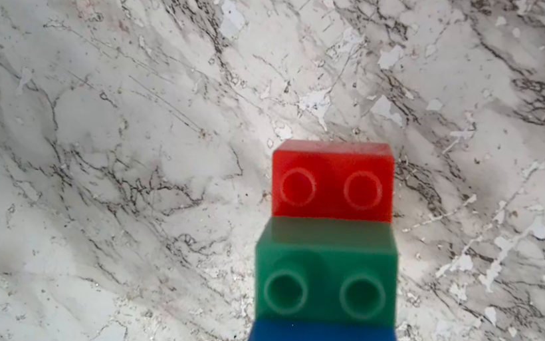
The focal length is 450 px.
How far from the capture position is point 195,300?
0.855ft

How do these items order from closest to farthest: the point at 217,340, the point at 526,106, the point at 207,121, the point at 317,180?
the point at 317,180 < the point at 526,106 < the point at 207,121 < the point at 217,340

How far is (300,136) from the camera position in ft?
0.754

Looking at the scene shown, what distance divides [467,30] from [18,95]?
9.49 inches

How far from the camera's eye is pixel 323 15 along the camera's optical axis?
0.216 meters

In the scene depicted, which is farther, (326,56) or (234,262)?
(234,262)

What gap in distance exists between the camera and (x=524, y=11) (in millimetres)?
197

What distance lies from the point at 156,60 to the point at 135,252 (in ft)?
0.331

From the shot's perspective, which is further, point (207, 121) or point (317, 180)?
point (207, 121)

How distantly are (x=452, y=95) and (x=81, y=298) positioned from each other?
233 mm

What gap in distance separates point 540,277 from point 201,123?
0.616 feet

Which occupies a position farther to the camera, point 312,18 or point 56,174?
point 56,174

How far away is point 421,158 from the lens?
220 millimetres

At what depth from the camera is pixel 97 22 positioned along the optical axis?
0.788 ft

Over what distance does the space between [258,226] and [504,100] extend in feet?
0.451

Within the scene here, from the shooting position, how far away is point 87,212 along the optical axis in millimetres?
264

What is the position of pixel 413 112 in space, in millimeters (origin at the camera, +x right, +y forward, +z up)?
(71, 216, 27)

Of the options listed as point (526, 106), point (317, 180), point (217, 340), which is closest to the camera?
point (317, 180)

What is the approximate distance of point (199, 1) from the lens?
0.227m

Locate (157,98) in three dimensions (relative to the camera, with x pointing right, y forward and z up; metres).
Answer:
(-0.060, 0.242, 0.037)

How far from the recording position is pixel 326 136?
22.7cm

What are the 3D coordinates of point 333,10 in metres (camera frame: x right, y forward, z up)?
(0.031, 0.214, 0.073)
